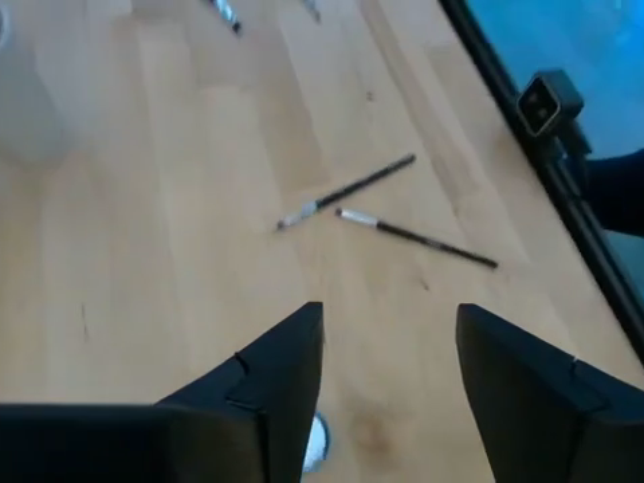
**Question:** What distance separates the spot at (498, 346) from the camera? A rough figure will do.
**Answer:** roughly 0.08 meters

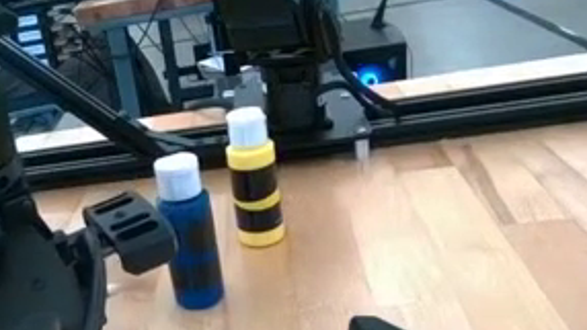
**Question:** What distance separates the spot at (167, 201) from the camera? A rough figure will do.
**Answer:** roughly 0.40 meters

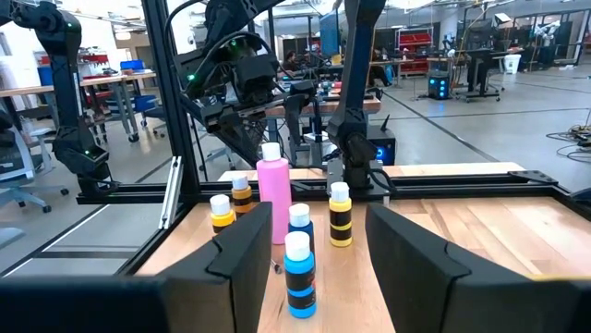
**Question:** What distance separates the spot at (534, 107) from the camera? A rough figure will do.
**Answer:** roughly 4.57 meters

